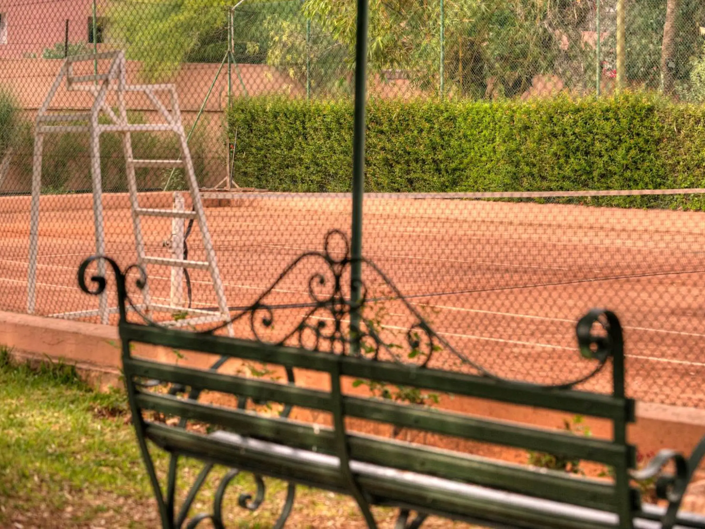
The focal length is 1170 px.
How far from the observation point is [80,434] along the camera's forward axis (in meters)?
4.74

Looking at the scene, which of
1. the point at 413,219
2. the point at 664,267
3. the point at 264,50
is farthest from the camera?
the point at 413,219

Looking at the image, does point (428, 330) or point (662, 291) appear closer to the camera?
point (428, 330)

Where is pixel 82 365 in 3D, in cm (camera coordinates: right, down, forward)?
(-131, 49, 567)

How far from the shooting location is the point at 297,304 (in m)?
9.00

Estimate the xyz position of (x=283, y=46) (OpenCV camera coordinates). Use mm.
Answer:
(-1224, -3841, 20635)

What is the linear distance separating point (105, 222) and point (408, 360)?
12651 millimetres

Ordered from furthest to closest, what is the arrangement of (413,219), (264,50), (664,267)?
(413,219) > (264,50) > (664,267)

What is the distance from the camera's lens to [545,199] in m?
21.5

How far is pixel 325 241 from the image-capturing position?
427cm

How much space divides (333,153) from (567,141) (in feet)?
14.4

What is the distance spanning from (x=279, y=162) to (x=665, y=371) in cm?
1618

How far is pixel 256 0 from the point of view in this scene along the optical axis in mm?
31459

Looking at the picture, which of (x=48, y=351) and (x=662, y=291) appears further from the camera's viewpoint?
(x=662, y=291)

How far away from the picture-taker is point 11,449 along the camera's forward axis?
4.43m

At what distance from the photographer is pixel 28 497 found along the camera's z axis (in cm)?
393

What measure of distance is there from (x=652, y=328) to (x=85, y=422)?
4.88 meters

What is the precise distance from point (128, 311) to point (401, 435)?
3.63 meters

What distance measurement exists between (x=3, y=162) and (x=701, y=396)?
1232cm

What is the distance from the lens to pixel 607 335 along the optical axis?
242 centimetres

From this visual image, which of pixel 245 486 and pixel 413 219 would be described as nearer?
pixel 245 486

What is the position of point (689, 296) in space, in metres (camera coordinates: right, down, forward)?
(3.01, 0.28, 10.42)

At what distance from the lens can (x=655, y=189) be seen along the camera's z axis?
20.2 m
